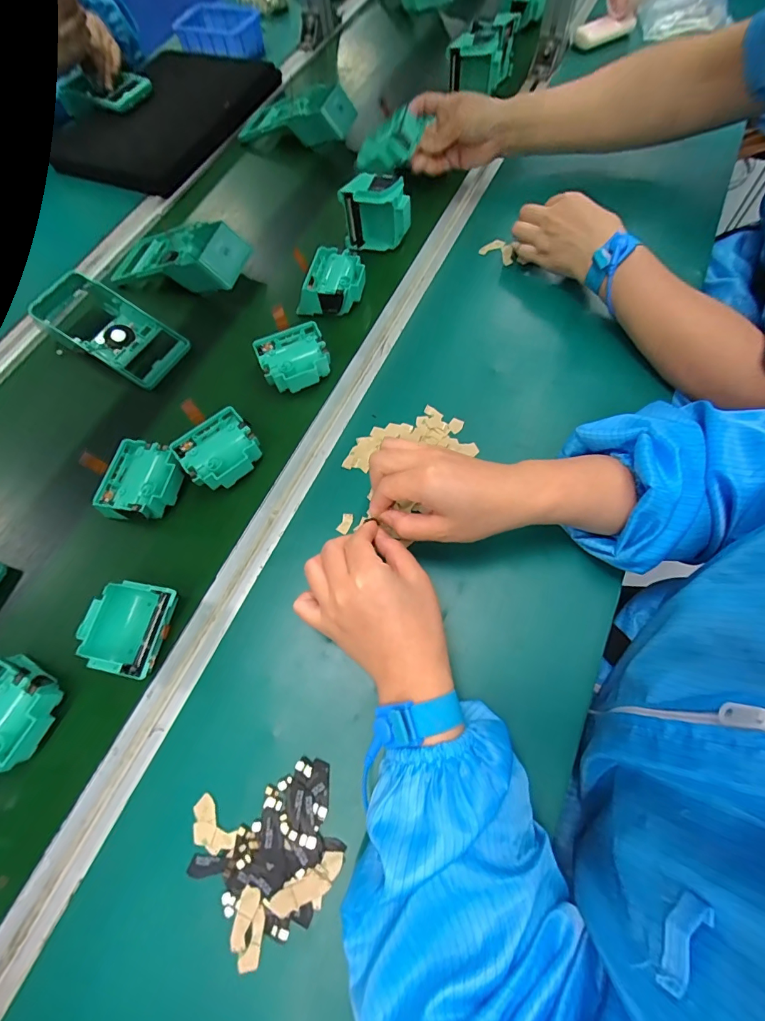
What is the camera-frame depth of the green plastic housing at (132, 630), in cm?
36.8
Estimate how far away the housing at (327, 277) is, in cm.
51.1
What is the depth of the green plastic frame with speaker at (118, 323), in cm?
51.1
